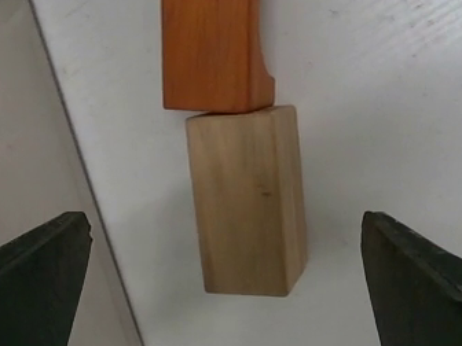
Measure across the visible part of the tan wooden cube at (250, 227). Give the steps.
Actual size ≈ 5.8 cm
Edge pixels: (240, 114), (257, 294)
Size in the image = √((257 − 240)² + (294 − 114)²) = 181 px
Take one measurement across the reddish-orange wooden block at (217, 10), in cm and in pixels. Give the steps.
Actual size ≈ 3.0 cm
Edge pixels: (162, 10), (259, 10)
Size in the image = 259 − 162 = 97 px
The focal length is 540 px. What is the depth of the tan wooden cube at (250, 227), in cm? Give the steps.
Depth = focal length × actual size ÷ size in the image = 540 × 5.8 ÷ 181 = 17.3 cm
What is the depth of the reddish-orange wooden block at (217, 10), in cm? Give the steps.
Depth = focal length × actual size ÷ size in the image = 540 × 3.0 ÷ 97 = 16.7 cm
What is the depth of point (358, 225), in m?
0.187
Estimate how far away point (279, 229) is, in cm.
16.8
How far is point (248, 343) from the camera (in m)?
0.211
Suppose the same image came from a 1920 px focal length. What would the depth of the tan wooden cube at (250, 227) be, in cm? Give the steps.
Depth = focal length × actual size ÷ size in the image = 1920 × 5.8 ÷ 181 = 61.5 cm
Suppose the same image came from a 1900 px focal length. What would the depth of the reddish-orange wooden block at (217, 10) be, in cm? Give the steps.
Depth = focal length × actual size ÷ size in the image = 1900 × 3.0 ÷ 97 = 58.8 cm
